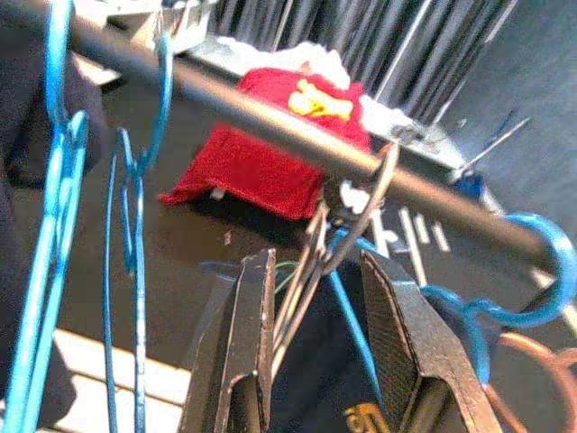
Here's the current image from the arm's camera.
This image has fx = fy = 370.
the spot at pixel (220, 334) distance from viewpoint ... 3 inches
camera range to the spot at pixel (385, 311) ... 3 inches
camera-to-spot at pixel (398, 369) distance ... 3 inches
farther target (the spot at pixel (257, 303), the spot at pixel (364, 162)) ... the spot at pixel (364, 162)
the spot at pixel (450, 342) z distance from camera ... 3 inches
the spot at pixel (388, 351) z-depth ... 3 inches
